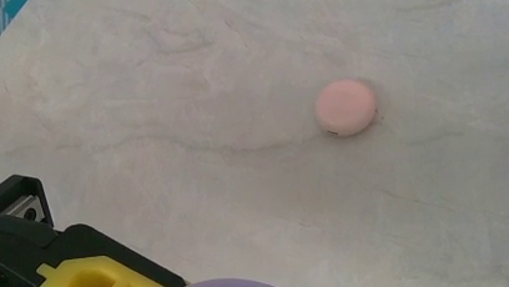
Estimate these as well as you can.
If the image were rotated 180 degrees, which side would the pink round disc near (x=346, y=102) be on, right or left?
left
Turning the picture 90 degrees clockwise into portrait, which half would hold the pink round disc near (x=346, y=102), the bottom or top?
bottom
